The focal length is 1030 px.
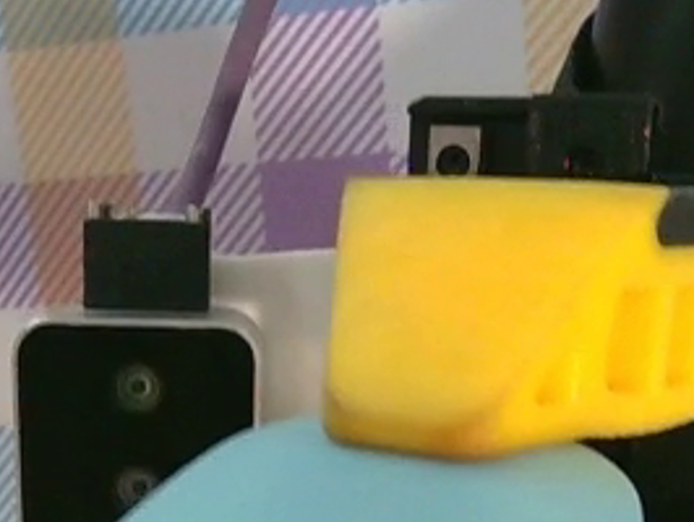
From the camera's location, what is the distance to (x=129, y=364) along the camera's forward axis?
0.563ft

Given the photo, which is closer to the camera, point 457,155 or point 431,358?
point 431,358

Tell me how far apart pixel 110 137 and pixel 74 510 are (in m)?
0.563

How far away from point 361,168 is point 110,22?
7.68 inches

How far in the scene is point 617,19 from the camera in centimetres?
22.8

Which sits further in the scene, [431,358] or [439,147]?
[439,147]

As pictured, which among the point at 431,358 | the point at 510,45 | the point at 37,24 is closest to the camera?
the point at 431,358

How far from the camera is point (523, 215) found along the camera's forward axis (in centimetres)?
9.9

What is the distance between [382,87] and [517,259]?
1.865 ft

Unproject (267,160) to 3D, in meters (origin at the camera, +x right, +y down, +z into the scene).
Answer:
(-0.052, -0.064, 0.681)

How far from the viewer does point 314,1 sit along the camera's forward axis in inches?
25.94

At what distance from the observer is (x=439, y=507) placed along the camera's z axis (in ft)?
0.254

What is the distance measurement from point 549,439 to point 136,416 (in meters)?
0.098

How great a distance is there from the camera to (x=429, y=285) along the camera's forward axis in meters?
0.095

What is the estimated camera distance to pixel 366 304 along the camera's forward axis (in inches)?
3.75

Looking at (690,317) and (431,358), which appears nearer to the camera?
(431,358)

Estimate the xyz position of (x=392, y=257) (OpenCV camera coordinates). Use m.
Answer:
(0.004, 0.000, 0.099)

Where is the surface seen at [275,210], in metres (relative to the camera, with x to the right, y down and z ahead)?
(-0.047, -0.032, 0.684)

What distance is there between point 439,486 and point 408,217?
0.100 feet

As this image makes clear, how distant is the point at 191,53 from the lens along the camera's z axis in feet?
2.250

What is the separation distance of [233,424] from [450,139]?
60 millimetres

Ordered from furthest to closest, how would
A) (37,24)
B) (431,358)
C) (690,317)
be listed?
(37,24) > (690,317) > (431,358)

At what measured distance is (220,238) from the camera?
2.283 ft
